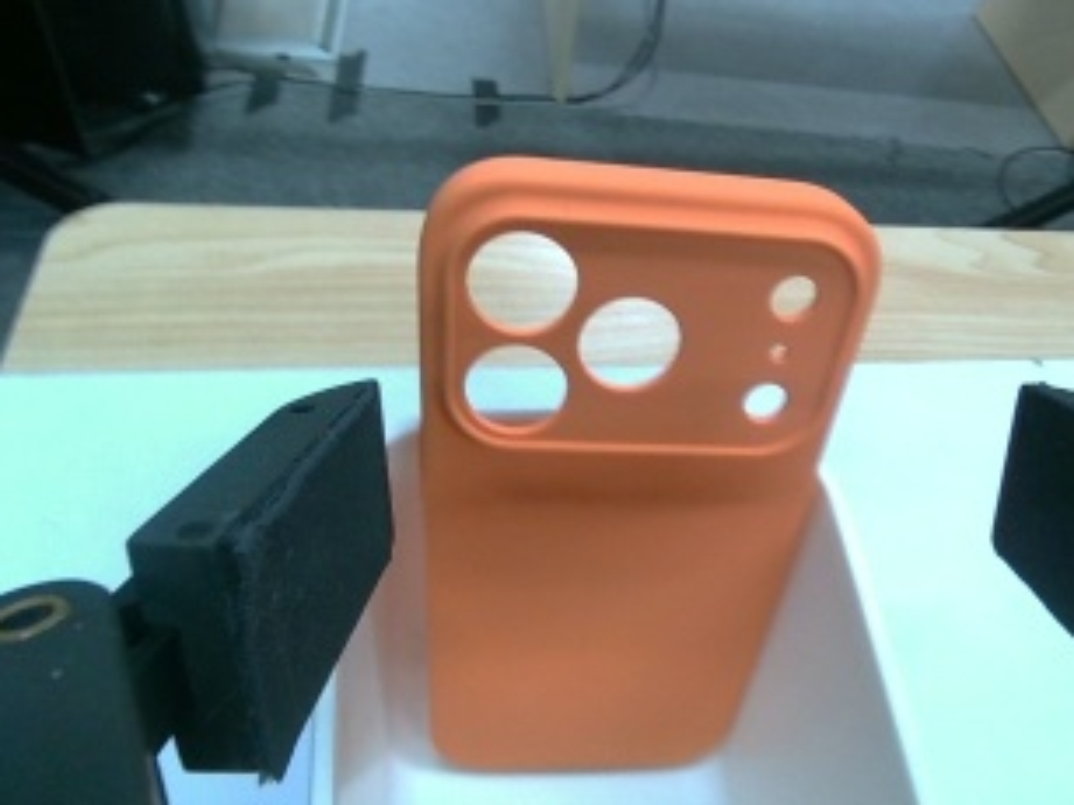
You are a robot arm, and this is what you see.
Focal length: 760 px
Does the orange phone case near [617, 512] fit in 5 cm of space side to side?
nope
